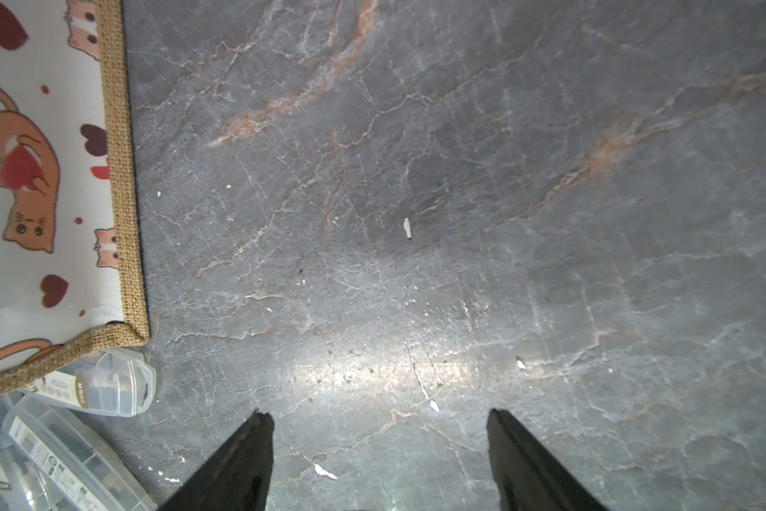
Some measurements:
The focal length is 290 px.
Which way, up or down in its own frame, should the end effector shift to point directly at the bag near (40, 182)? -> Go up.
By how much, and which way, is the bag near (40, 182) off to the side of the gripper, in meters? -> Maybe 0.161 meters to the left.
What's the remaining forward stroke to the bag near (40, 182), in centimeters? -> 7.4 centimeters along the approach axis.
